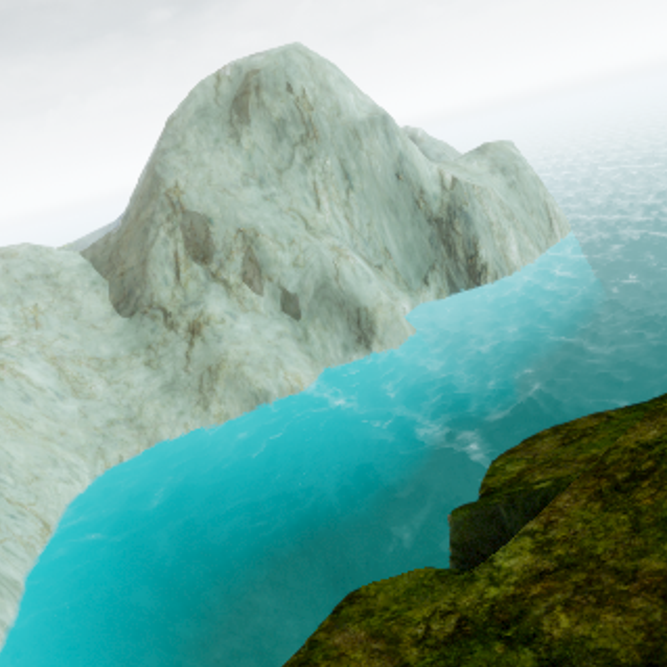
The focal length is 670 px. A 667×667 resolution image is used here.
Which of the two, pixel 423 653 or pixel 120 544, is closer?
pixel 423 653

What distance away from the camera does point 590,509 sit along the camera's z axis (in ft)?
15.3

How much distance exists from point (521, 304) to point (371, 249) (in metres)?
8.90

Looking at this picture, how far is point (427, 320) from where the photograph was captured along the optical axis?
34297mm

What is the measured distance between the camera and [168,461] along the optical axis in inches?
948

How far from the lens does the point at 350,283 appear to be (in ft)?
98.8

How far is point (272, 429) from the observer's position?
83.7 ft

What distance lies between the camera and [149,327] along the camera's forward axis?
92.5ft

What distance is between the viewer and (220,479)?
79.2 ft

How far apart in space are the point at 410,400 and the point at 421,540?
20.9 ft

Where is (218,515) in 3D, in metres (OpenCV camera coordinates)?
(-4.19, 6.58, 23.36)

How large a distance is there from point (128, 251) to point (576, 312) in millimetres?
24935

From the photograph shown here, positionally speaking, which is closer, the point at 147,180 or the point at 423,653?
the point at 423,653

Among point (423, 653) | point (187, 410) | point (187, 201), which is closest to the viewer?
point (423, 653)

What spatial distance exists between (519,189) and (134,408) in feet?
85.8

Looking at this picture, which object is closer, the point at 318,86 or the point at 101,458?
the point at 101,458

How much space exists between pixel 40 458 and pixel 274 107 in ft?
66.8

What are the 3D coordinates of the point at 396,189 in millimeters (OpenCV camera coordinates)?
(3082, -7261, 35394)

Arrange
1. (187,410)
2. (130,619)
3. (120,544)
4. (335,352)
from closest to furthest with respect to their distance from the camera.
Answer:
(130,619), (120,544), (187,410), (335,352)

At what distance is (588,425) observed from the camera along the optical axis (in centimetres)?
945

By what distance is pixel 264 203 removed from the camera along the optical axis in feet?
103

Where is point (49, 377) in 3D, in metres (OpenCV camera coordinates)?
(-11.03, 1.74, 25.15)

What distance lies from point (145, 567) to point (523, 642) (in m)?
19.6
